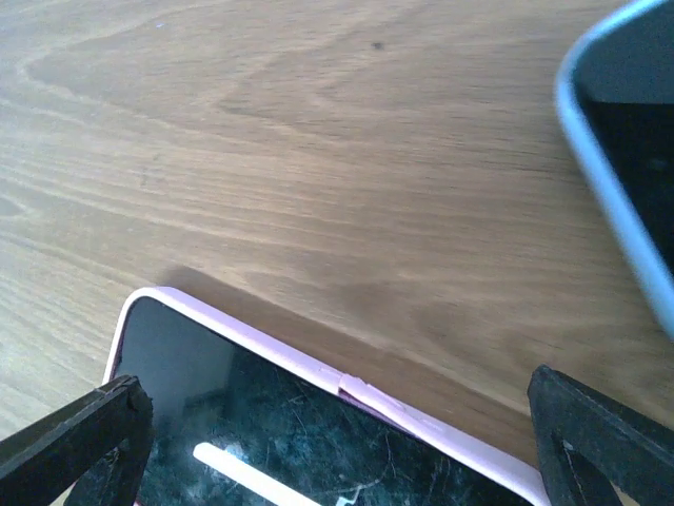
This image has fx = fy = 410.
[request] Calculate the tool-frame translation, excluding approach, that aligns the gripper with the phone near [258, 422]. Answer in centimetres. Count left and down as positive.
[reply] +2.5, +2.8
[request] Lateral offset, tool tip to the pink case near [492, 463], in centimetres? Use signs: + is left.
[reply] -3.6
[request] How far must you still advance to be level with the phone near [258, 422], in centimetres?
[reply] 1.7
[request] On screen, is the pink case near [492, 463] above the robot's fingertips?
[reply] no
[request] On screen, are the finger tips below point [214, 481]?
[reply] no
